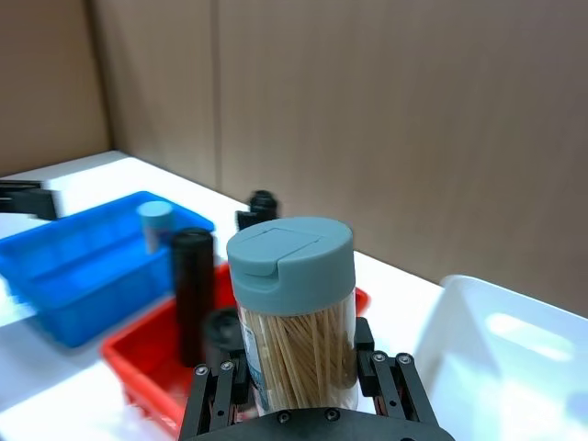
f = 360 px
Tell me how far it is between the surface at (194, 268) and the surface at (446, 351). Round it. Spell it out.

thirty-two centimetres

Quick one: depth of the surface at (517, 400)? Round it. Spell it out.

forty centimetres

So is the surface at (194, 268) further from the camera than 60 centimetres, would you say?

nope

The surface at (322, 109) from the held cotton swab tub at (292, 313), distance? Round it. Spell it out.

fifty-one centimetres

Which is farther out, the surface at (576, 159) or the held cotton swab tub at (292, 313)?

the surface at (576, 159)

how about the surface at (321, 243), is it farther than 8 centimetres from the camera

yep

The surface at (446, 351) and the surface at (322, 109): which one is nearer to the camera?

the surface at (446, 351)

